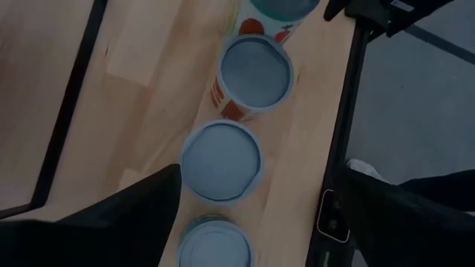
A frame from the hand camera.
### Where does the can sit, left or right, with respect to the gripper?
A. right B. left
B

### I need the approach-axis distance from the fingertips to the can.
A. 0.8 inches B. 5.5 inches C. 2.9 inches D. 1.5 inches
C

